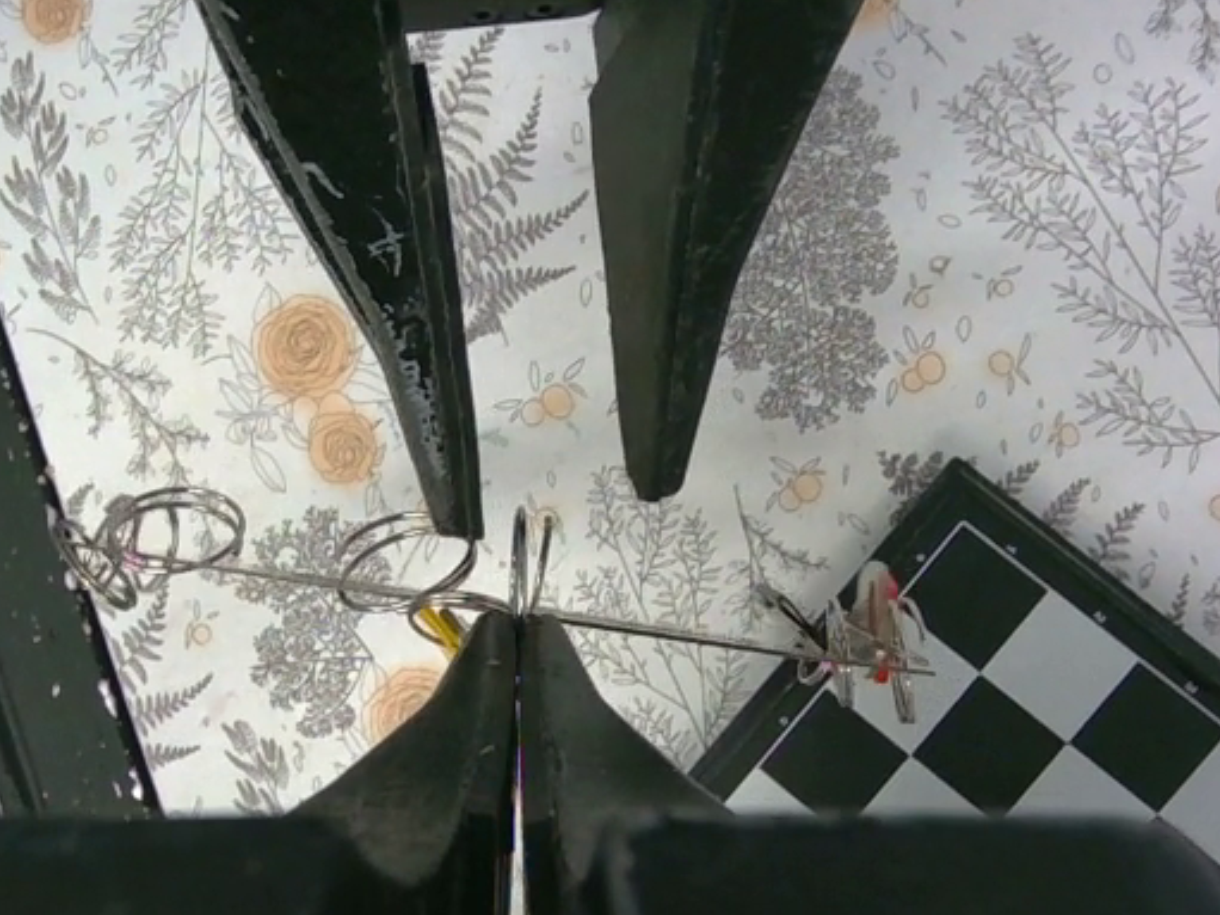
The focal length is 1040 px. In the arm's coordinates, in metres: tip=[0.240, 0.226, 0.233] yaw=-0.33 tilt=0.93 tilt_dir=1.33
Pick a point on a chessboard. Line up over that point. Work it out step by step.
Chessboard: at (1087, 720)
Where the gripper would land: (608, 584)
Gap right in the image: about 0.157 m
Gap up in the image: about -0.045 m
Image right, in the arm's axes = (cos(yaw), sin(yaw)) = (cos(-0.33), sin(-0.33)) = (0.946, -0.324)
Image up, in the arm's axes = (-sin(yaw), cos(yaw)) = (0.324, 0.946)
Move = gap right * image right + gap up * image up = 0.157 * (0.946, -0.324) + (-0.045) * (0.324, 0.946) = (0.134, -0.093) m
Target = tip + move = (0.240, 0.226) + (0.134, -0.093) = (0.374, 0.133) m
Length of the move = sqrt(0.134^2 + (-0.093)^2) = 0.163 m
Lined up to begin with (within 0.02 m)? 0.163 >= 0.02, so no
